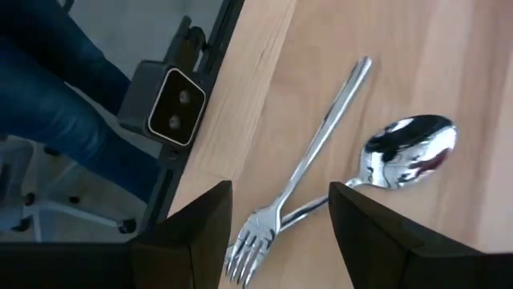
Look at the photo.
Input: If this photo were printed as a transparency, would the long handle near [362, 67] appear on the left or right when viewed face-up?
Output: right
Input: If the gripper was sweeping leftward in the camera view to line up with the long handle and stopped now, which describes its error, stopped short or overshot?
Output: overshot
